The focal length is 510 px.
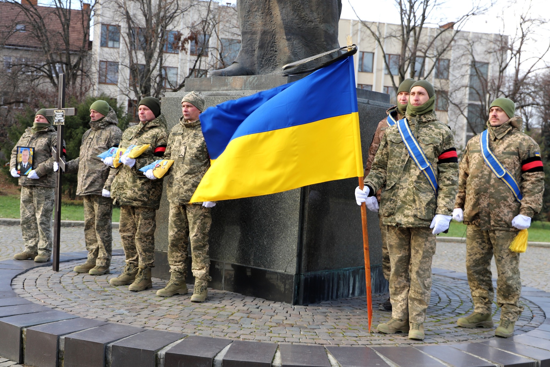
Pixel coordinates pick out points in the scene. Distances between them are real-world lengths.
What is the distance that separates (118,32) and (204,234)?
21.7 m

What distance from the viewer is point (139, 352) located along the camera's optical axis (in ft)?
11.7

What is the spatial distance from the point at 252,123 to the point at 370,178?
3.94 ft

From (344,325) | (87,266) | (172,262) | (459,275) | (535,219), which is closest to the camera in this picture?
(344,325)

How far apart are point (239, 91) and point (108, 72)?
3086 centimetres

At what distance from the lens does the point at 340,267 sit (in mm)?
5707

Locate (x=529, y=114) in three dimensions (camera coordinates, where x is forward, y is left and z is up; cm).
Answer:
(3347, -1674, 451)

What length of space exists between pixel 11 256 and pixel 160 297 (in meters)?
3.89

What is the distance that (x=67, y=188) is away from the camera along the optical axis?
1741 cm

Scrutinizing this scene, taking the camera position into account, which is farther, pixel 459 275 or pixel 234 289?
pixel 459 275

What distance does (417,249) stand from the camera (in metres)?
4.41

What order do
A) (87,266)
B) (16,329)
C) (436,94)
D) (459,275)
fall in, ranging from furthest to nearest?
(436,94), (459,275), (87,266), (16,329)

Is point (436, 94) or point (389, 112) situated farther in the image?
point (436, 94)

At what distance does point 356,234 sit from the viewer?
5.89 metres

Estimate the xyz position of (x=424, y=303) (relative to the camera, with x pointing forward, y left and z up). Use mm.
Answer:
(4387, -1293, -1038)

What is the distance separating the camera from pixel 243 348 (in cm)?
368

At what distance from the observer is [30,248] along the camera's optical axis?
24.1 feet

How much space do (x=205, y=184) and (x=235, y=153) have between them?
1.34 feet

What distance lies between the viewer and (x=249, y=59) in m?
6.41

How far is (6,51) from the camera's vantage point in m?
37.2

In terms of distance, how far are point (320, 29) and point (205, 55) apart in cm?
1875

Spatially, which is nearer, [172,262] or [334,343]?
[334,343]

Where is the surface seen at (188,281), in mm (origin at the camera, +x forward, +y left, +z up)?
(6109, 1033, -1182)
